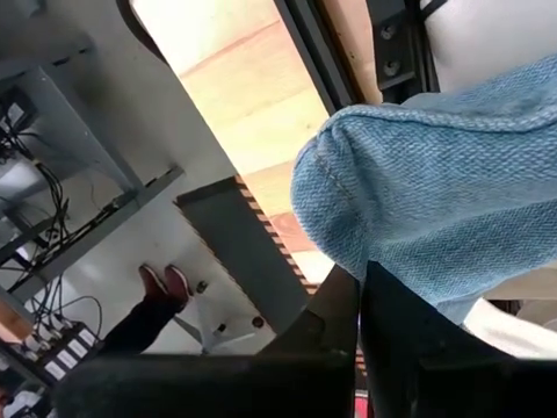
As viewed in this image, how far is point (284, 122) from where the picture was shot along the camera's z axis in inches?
11.65

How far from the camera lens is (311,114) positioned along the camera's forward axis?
0.280 m

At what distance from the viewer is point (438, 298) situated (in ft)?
0.379

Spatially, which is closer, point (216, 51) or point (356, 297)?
point (356, 297)

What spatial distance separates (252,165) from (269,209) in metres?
0.048

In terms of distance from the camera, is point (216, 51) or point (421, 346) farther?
point (216, 51)

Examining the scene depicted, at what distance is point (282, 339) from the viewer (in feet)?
0.205

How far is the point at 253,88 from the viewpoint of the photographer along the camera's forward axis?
0.291 meters

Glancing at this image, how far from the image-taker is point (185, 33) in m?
0.289

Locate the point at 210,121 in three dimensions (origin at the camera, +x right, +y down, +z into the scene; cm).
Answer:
(-5.8, -7.6, 33.1)

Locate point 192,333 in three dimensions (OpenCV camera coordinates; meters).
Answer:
(-0.624, 0.911, 2.788)

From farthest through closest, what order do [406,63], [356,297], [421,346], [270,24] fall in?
[270,24]
[406,63]
[356,297]
[421,346]

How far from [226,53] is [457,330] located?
26.9 cm

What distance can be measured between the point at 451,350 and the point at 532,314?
23.6 cm

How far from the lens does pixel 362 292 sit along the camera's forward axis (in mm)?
84

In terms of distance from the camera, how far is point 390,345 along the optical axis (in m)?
0.066

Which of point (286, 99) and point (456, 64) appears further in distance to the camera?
point (286, 99)

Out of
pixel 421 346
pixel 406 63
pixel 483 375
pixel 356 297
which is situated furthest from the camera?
pixel 406 63

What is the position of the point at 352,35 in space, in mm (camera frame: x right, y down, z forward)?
(46, -107, 230)

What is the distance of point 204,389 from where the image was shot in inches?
1.42

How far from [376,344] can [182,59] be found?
288mm

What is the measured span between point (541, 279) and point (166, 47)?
32.0 centimetres

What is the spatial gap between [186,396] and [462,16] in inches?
7.80
